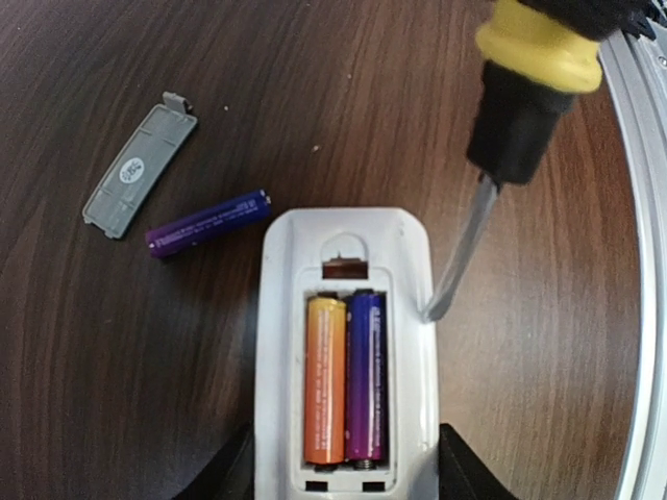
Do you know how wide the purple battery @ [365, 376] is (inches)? 0.4
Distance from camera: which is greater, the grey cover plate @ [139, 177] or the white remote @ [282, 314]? grey cover plate
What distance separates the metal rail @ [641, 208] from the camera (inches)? 5.2
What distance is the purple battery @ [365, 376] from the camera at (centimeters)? 8.5
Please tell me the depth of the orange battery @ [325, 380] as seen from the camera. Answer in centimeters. 8.4
